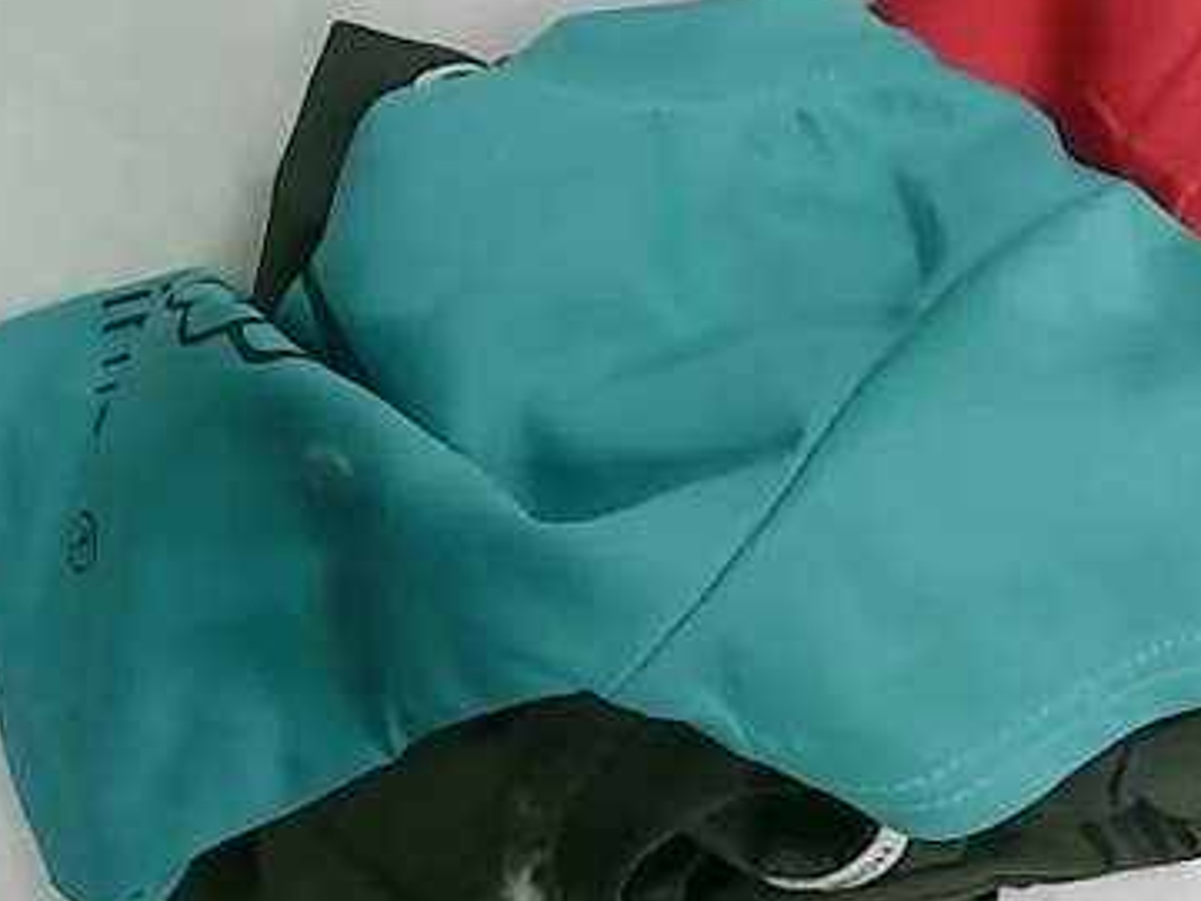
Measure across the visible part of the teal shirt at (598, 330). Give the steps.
Actual size: about 12.3 cm
Endpoints: (507, 62), (745, 757)
Apparent size = sqrt((745 - 507)^2 + (757 - 62)^2) = 735 px
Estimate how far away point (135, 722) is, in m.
0.269
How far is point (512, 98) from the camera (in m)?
0.249
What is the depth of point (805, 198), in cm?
25.4
